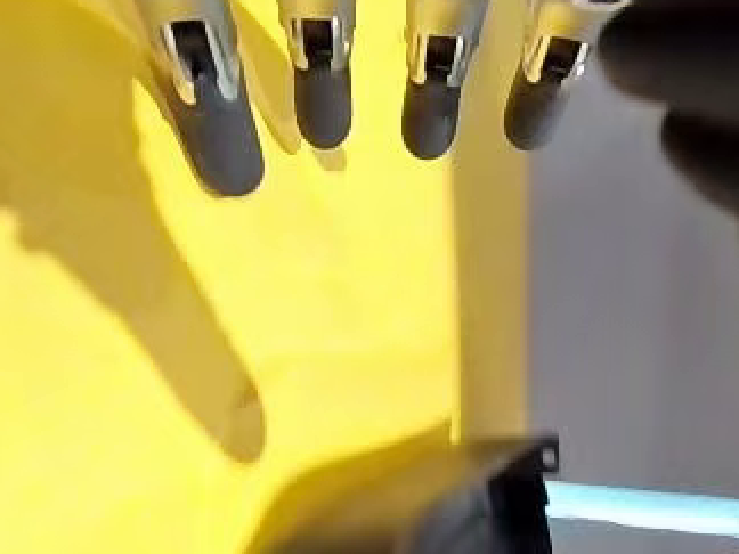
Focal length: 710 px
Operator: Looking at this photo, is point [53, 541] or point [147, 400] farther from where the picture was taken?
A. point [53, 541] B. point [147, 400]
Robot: B
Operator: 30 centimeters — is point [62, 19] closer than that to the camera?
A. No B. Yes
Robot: B
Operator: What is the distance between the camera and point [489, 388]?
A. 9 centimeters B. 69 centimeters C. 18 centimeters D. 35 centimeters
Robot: D
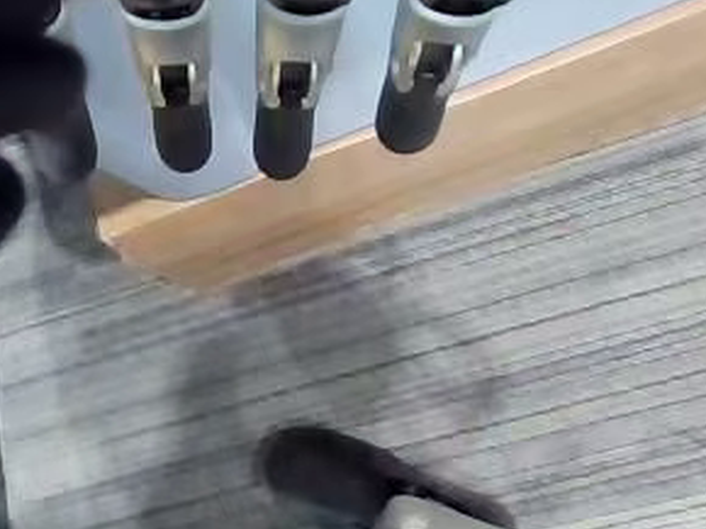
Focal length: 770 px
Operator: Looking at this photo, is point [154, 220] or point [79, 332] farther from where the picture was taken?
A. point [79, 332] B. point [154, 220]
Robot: A
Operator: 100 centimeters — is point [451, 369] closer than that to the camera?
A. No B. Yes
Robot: B
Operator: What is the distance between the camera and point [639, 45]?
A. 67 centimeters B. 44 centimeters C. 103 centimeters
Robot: B
